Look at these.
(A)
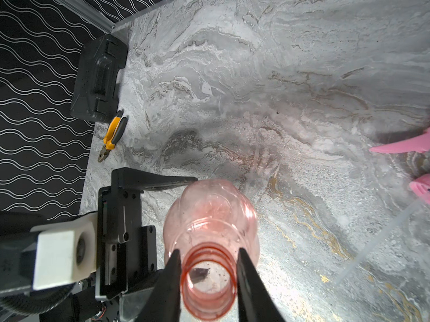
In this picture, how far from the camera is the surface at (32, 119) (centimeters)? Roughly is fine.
54
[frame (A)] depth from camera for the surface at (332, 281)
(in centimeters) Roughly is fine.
23
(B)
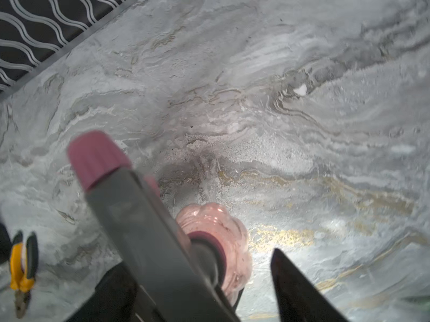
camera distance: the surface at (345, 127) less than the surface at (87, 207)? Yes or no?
yes
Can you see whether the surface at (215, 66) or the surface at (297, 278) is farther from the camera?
surface at (215, 66)
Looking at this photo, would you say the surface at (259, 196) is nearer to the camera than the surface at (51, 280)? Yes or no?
yes
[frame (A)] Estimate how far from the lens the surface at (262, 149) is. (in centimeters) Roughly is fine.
29
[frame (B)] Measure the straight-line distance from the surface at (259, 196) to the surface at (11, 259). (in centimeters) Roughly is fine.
54
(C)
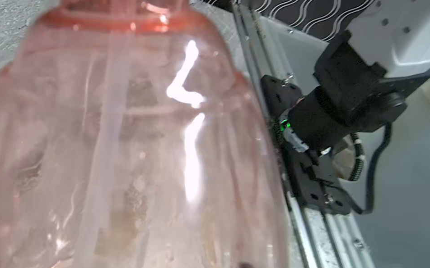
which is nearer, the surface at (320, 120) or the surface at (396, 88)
surface at (396, 88)
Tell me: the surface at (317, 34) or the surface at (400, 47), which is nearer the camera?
surface at (400, 47)
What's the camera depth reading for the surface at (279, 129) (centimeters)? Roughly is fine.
45
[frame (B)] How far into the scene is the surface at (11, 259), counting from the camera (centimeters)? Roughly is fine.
37
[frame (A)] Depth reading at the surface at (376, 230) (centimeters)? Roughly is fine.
21
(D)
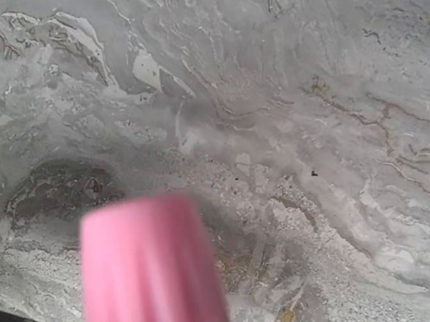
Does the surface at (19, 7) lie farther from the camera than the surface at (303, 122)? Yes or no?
yes
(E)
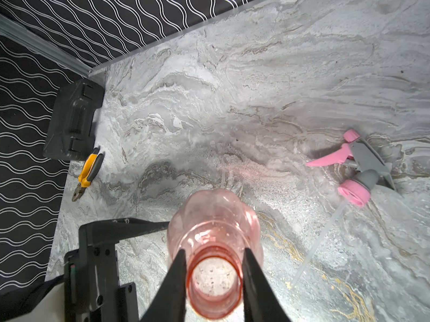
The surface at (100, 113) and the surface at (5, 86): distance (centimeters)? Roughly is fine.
27
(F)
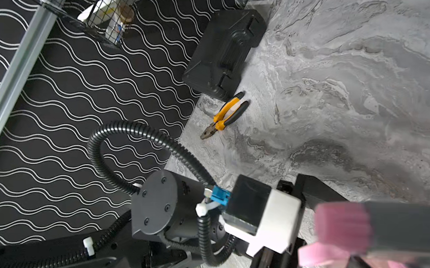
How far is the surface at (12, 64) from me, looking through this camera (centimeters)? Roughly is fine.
50
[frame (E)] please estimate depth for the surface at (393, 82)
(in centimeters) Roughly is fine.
23
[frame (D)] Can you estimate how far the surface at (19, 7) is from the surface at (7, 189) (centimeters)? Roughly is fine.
16
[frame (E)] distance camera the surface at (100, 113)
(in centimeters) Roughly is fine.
59
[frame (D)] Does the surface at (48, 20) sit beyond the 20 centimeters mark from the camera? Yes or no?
yes
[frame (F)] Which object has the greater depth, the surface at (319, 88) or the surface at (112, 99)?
surface at (112, 99)
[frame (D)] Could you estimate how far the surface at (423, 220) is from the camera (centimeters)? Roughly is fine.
31
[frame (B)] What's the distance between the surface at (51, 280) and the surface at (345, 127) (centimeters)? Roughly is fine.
65
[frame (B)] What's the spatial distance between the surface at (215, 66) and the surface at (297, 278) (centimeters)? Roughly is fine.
34
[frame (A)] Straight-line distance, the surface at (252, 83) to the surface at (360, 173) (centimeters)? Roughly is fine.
20
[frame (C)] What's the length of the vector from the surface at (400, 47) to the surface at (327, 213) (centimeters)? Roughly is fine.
19
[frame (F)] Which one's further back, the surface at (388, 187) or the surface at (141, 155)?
surface at (141, 155)
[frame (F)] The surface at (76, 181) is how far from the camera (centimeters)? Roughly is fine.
66
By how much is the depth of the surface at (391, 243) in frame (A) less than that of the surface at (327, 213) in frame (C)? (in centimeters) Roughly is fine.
21
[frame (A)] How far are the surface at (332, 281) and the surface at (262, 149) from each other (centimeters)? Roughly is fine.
18
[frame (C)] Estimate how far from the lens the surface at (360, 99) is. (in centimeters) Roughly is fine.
36
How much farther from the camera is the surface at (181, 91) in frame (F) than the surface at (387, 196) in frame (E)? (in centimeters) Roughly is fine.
54
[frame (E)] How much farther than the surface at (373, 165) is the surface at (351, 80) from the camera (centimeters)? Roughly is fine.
4
